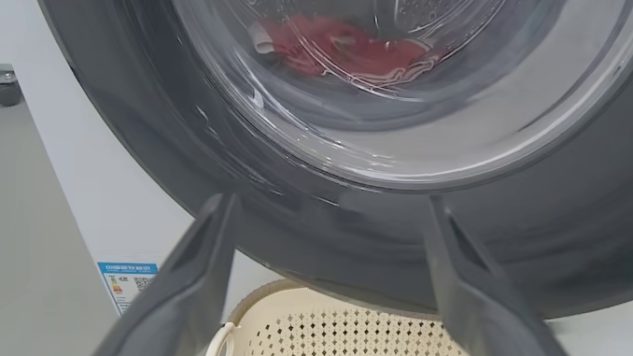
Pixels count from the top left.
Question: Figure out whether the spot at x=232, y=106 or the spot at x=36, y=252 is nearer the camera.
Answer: spot at x=232, y=106

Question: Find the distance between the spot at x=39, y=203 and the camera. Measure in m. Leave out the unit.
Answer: 0.784

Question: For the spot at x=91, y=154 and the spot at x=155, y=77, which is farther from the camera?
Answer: spot at x=91, y=154

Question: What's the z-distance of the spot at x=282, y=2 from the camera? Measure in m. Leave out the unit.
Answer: 0.381

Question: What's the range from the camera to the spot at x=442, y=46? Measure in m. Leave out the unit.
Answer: 0.394

